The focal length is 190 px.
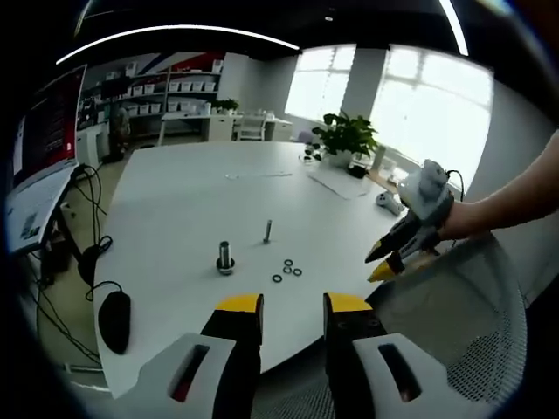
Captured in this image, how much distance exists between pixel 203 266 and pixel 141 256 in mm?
149

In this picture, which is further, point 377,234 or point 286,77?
point 286,77

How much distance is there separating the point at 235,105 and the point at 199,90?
260.2 centimetres

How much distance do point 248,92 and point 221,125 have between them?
311.1cm

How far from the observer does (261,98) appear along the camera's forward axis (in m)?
5.188

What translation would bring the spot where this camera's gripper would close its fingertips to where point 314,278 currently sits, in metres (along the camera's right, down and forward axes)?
(0.051, 0.087, 0.236)

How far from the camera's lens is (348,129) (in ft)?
3.279

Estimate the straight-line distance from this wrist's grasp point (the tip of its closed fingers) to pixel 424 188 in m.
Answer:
0.199

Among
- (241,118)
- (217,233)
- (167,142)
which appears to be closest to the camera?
(217,233)

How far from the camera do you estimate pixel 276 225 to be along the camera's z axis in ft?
1.589

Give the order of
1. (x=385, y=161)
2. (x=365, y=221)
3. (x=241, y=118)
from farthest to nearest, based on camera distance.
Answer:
(x=241, y=118)
(x=385, y=161)
(x=365, y=221)

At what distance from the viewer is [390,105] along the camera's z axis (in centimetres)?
216.9

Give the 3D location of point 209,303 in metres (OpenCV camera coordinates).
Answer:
(-0.137, 0.154, 0.261)

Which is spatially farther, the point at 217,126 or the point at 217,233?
the point at 217,126

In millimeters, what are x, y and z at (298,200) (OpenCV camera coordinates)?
(27, -38, 631)

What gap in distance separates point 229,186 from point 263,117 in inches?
126.29

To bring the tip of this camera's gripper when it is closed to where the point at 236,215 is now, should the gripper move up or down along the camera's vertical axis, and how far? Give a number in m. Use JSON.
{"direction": "up", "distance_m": 0.040}

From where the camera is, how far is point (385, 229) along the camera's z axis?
590 millimetres

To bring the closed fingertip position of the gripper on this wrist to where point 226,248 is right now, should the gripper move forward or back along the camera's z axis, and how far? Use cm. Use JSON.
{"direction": "forward", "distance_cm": 17.1}

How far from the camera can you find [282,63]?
4.162m

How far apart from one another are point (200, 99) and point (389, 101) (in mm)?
5256

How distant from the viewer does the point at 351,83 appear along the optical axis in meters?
2.502

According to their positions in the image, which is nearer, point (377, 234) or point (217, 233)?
point (217, 233)

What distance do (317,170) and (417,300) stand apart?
2.659ft

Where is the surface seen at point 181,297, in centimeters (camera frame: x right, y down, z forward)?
(-18.8, 14.8, 25.2)

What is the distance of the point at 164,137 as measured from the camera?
3.918m

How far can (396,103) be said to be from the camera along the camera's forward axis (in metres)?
2.091
